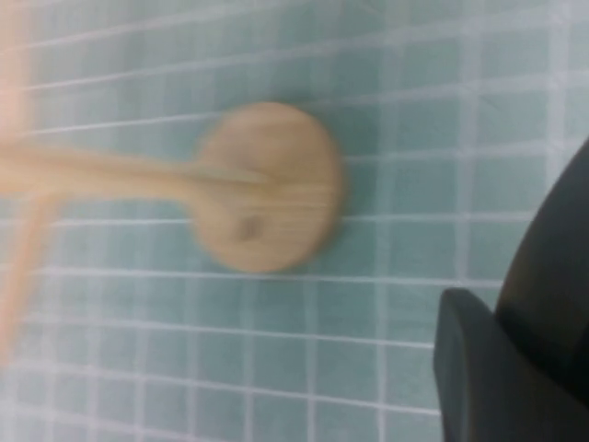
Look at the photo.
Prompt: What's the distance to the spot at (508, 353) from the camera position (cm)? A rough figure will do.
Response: 9 centimetres

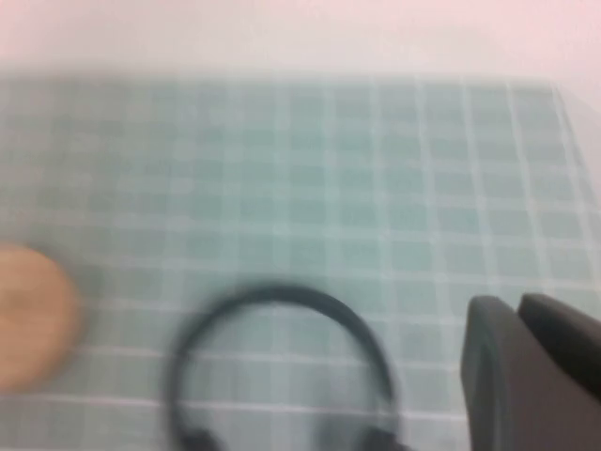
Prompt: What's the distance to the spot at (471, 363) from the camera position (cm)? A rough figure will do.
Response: 11 centimetres

